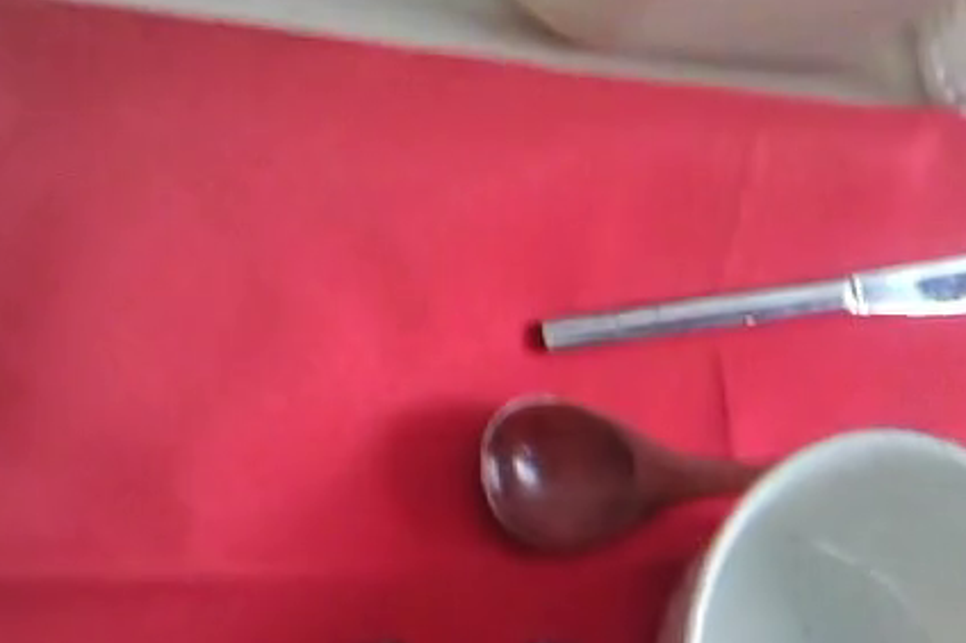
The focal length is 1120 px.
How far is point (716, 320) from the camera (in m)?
0.339
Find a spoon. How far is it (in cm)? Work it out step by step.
Position in the image: (559, 475)
Edges: (597, 547), (633, 429)
Span in the image = √((633 − 597)² + (547 − 429)²) = 123 px
Actual span ≈ 3.5 cm
Depth = focal length × actual span ÷ span in the image = 1120 × 3.5 ÷ 123 = 31.9 cm
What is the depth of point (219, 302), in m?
0.273
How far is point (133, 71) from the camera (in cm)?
26.4
